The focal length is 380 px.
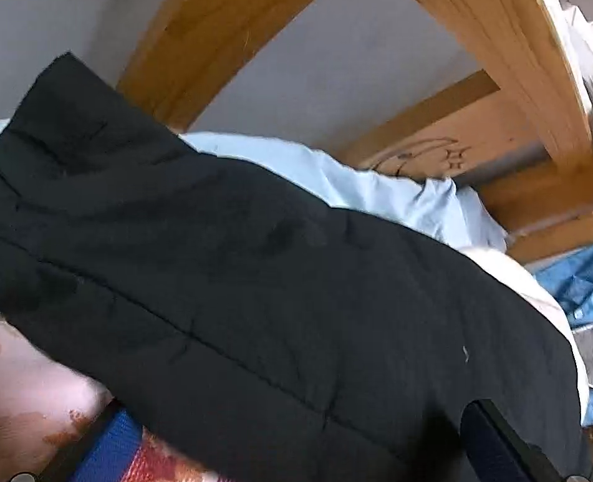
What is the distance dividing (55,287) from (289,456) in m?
0.090

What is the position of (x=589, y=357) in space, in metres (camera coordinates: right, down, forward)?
(0.686, 0.245, 0.673)

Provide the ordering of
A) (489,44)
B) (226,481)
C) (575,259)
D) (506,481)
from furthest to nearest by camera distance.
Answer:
1. (575,259)
2. (489,44)
3. (226,481)
4. (506,481)

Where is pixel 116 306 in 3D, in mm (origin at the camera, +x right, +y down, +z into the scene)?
(-55, 19, 107)

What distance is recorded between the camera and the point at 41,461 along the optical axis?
0.078 metres

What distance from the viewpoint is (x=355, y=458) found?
0.342 ft

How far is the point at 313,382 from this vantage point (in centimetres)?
11.2

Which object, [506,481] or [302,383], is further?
[302,383]

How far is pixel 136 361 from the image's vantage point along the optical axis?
10.3 centimetres

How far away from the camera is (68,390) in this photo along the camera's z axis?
0.306 feet

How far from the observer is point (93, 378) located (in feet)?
0.322

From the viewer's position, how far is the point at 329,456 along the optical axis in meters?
0.104

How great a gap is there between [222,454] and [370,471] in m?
0.047

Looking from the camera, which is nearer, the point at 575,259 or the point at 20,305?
the point at 20,305

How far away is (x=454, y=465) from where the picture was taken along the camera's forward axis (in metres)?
0.107

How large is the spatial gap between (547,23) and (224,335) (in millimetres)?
242

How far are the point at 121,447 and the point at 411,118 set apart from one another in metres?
0.321

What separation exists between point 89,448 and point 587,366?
3.185ft

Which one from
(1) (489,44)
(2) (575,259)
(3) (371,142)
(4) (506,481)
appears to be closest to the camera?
(4) (506,481)

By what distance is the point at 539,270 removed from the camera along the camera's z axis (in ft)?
2.762

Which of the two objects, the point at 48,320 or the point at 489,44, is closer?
the point at 48,320

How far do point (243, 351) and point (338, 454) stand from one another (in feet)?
0.143

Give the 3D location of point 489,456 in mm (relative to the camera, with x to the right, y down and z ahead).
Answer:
(58, 62, 90)
